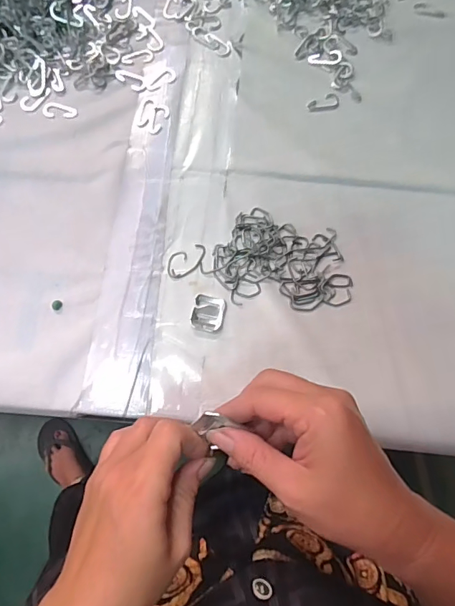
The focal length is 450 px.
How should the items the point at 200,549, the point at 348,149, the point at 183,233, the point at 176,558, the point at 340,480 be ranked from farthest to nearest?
1. the point at 348,149
2. the point at 183,233
3. the point at 200,549
4. the point at 176,558
5. the point at 340,480

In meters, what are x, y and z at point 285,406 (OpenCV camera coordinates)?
(0.031, 0.055, 0.241)

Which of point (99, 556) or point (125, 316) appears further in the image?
point (125, 316)

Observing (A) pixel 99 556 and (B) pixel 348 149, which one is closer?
(A) pixel 99 556

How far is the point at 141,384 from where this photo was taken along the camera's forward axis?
0.41 metres

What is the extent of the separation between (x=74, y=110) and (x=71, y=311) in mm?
232

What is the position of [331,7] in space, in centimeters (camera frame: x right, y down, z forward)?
(12.3, -35.3, 54.8)

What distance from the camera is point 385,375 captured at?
17.09 inches

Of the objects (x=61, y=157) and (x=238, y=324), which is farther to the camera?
(x=61, y=157)

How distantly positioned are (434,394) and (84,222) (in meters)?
0.38

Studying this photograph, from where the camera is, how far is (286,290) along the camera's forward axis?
0.44 metres

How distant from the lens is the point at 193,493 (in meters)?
0.27

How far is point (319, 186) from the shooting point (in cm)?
48.1

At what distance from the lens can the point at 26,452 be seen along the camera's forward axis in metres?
1.15

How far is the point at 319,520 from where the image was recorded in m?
0.23

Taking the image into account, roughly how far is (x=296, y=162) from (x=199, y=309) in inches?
7.82

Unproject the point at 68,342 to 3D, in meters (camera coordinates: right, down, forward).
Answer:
(-0.150, 0.037, 0.415)

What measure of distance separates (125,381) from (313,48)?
437 millimetres

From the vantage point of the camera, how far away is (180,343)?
0.42 metres

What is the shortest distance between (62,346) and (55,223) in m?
0.13

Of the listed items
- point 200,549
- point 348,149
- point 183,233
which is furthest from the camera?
point 348,149

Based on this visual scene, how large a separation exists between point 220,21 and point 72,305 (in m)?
0.38

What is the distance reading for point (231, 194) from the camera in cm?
47.2
